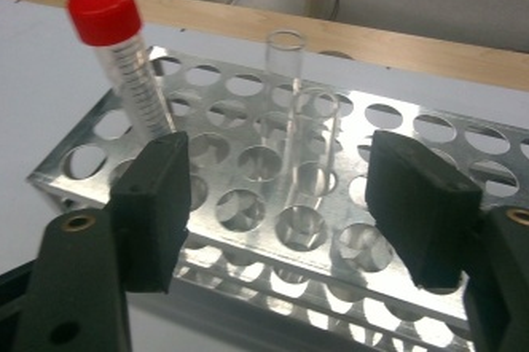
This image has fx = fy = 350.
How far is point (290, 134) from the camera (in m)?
0.152
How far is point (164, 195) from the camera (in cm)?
7.7
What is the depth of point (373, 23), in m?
1.685
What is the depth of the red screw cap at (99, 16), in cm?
10.6
